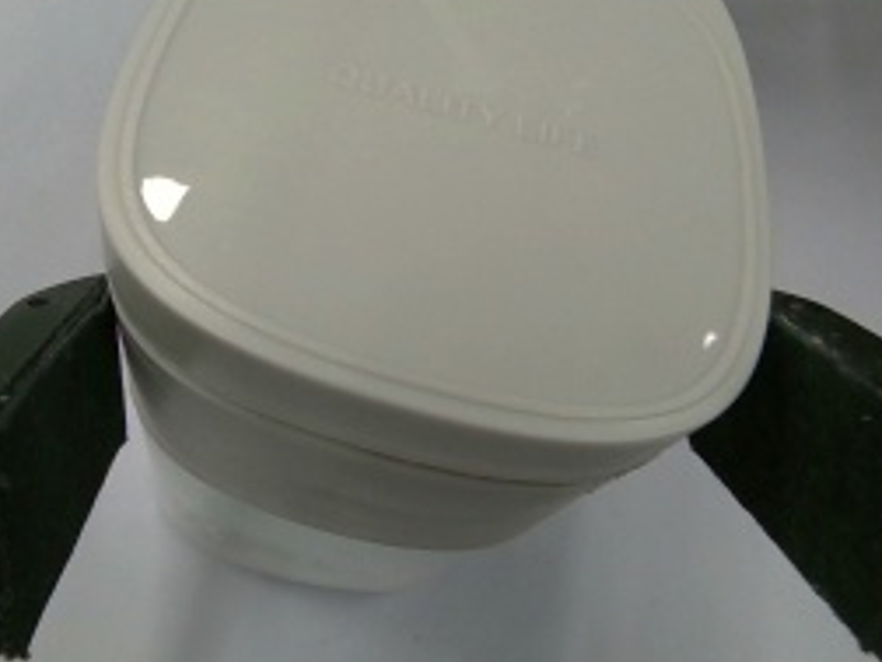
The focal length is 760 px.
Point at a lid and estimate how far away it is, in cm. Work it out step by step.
Position in the image: (432, 187)
Opposite edges: (103, 183), (761, 183)
Span in the image = 761 - 103 = 658 px
Physical span ≈ 6.9 cm
Depth = focal length * physical span / span in the image = 760 * 6.9 / 658 = 8.0 cm
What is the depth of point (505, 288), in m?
0.074
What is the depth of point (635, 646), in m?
0.175
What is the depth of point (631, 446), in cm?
7.0
